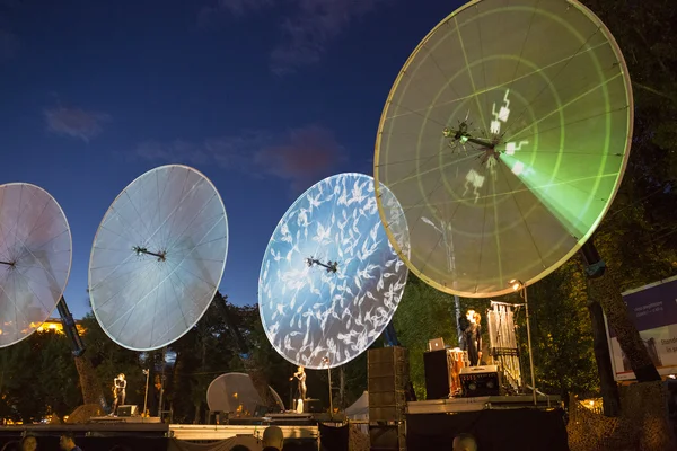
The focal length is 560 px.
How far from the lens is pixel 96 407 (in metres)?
25.7

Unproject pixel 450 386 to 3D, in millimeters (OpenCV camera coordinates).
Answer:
(2677, 3834, 13359)

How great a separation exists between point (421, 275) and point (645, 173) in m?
16.0

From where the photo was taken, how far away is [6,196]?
90.7ft

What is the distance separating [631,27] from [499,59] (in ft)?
25.9

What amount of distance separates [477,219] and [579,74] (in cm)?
378

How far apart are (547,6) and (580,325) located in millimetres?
19763

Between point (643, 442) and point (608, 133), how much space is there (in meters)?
7.70

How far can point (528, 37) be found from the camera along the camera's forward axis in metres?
12.5

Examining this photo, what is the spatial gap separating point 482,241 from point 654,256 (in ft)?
55.4

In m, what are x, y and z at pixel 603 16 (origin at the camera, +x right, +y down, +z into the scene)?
(9.50, -7.51, 20.11)

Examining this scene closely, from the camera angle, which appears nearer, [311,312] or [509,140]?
[509,140]

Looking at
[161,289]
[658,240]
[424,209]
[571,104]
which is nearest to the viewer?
[571,104]

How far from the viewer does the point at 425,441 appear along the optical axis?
11.3 metres

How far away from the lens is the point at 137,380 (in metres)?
44.2

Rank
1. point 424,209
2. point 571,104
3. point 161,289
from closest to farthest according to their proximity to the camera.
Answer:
1. point 571,104
2. point 424,209
3. point 161,289

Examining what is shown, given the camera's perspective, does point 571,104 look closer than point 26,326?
Yes

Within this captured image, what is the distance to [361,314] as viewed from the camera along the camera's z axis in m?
19.8

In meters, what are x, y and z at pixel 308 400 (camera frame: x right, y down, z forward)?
(-1.00, 5.88, 18.78)

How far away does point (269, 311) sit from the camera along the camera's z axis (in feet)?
78.6

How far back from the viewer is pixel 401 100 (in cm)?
1512

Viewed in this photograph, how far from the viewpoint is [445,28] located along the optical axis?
14.1m
